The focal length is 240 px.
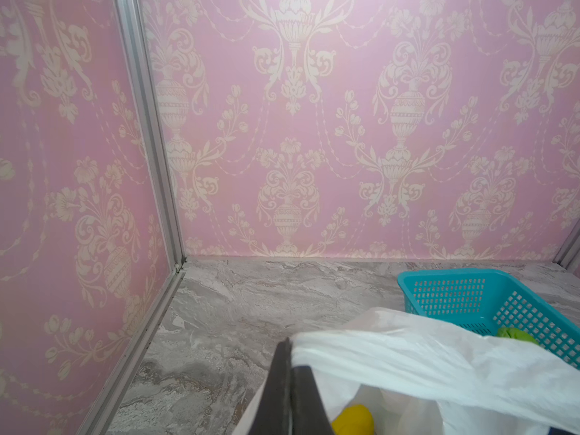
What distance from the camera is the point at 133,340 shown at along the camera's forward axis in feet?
1.746

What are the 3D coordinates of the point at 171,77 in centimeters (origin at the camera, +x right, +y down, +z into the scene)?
(-26.5, -29.2, 54.2)

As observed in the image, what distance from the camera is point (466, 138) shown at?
60.8cm

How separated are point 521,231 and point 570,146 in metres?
0.239

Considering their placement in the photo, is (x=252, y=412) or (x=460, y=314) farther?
(x=460, y=314)

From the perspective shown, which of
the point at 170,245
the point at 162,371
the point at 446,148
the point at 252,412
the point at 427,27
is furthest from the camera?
the point at 170,245

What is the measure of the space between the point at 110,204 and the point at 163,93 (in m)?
0.264

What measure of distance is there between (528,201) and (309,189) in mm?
627

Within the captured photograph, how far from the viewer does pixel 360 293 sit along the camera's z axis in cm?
61.7

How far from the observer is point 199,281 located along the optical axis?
63.0 centimetres

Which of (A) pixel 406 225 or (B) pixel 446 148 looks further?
(A) pixel 406 225

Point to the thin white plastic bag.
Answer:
(435, 361)

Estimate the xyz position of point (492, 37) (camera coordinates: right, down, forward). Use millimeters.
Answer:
(435, -361, 515)

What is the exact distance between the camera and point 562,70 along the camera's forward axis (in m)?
0.544

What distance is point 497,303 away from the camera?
53.6cm

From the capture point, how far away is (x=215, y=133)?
596mm

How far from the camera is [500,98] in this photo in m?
0.569

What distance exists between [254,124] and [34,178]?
40.0cm
